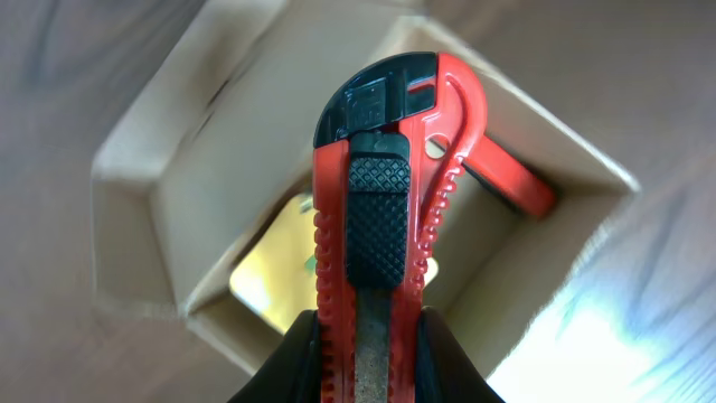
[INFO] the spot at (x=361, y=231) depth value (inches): 3.1
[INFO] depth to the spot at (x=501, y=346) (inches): 7.0
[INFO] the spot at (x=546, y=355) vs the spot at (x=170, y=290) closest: spot at (x=170, y=290)
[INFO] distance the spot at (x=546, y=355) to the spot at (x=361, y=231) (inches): 10.2
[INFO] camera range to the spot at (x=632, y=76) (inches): 10.3
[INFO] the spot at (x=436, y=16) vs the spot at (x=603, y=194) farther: spot at (x=436, y=16)
